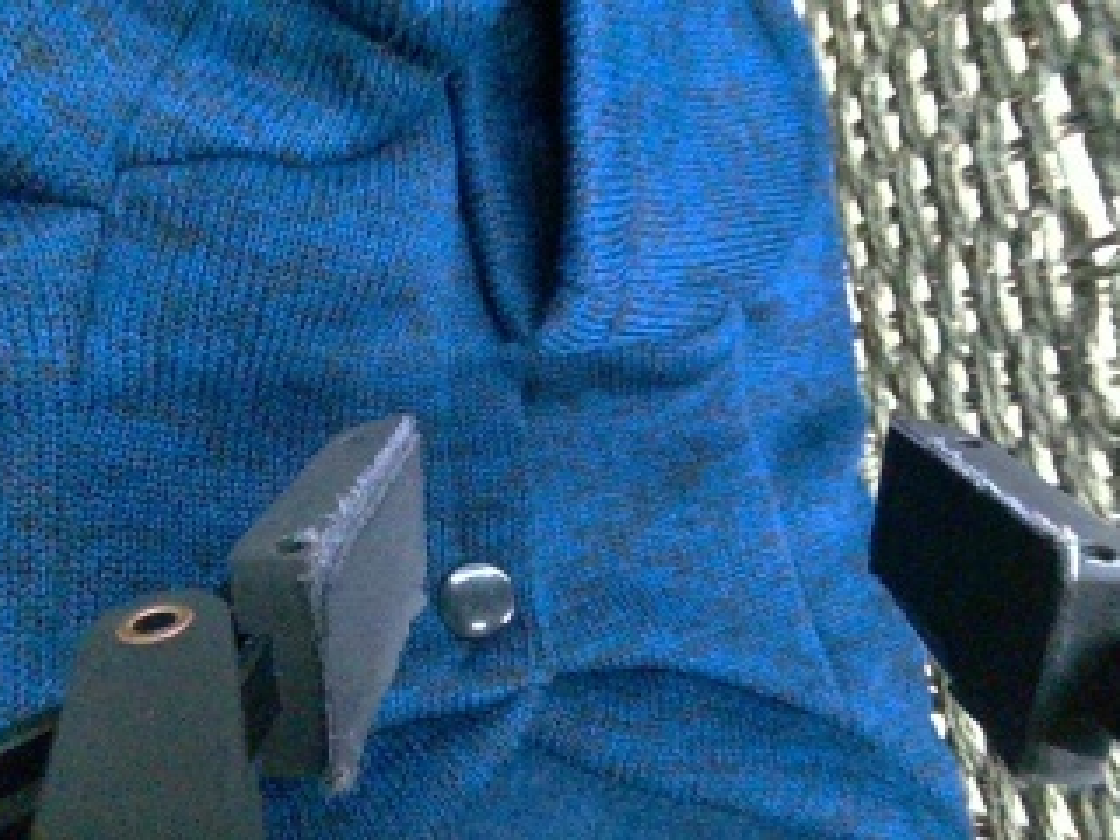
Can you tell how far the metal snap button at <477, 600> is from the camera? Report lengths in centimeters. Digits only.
12.5

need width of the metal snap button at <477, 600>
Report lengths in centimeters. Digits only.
1.1

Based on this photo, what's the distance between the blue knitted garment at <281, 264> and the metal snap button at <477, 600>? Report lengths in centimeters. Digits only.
6.1

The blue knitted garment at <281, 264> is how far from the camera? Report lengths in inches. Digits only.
4.5

